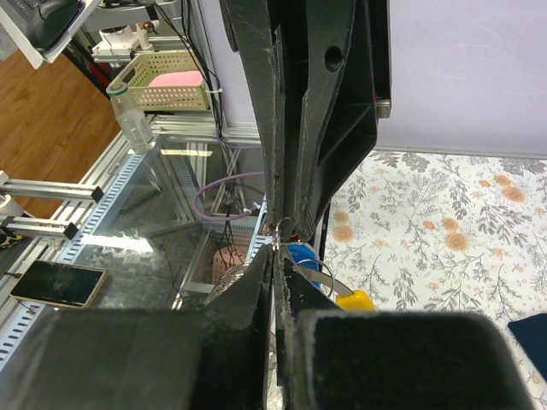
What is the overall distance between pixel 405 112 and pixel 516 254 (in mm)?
379

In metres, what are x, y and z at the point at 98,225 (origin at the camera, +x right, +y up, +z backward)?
(-0.376, -0.036, -0.703)

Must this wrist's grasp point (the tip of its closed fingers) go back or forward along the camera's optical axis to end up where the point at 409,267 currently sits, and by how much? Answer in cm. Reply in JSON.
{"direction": "forward", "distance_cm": 42.4}

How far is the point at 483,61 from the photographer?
2.148ft

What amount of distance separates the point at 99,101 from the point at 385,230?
2288mm

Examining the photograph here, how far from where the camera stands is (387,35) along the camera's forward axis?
0.162 meters

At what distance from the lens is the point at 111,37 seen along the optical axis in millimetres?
1236

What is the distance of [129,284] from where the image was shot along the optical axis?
1.984 ft

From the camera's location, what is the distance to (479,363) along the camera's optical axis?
3.1cm

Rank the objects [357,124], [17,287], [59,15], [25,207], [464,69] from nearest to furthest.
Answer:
1. [357,124]
2. [59,15]
3. [17,287]
4. [464,69]
5. [25,207]

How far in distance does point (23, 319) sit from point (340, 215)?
60.0 centimetres

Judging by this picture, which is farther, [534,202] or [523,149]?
[523,149]

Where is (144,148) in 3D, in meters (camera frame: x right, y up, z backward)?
(-0.334, 0.153, -0.840)

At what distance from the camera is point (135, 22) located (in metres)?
0.689

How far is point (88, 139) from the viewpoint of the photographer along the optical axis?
6.961 feet

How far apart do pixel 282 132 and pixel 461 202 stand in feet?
2.041

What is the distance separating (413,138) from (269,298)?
0.826m

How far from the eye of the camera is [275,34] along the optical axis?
0.141 m

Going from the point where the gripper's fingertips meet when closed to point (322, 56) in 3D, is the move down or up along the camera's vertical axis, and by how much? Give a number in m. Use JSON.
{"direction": "up", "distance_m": 0.081}

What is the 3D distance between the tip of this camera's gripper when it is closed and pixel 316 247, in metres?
0.479

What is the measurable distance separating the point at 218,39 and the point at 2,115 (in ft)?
5.055

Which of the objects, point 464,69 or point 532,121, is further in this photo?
point 532,121

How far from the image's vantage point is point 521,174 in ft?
2.260

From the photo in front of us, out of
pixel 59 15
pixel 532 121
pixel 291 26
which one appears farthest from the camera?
pixel 532 121

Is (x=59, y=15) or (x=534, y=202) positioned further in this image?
(x=534, y=202)

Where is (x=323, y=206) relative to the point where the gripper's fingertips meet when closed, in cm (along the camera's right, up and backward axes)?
(2.4, 2.0, -2.0)

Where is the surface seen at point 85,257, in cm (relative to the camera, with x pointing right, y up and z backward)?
(-37.6, -9.6, -65.3)
